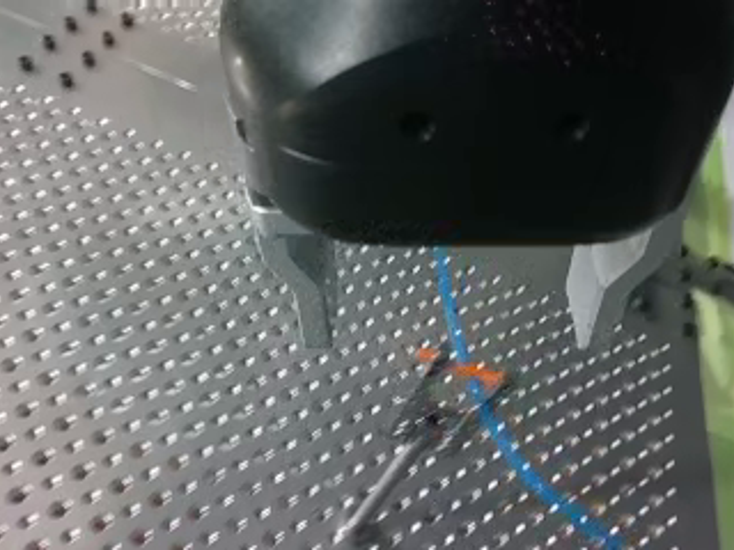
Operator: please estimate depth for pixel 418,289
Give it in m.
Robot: 0.483 metres
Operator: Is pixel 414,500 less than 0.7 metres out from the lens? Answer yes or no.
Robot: yes
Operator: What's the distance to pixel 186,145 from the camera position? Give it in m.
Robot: 0.509 metres
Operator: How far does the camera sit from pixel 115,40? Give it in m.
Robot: 0.557 metres
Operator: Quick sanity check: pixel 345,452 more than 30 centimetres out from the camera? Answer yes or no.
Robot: yes
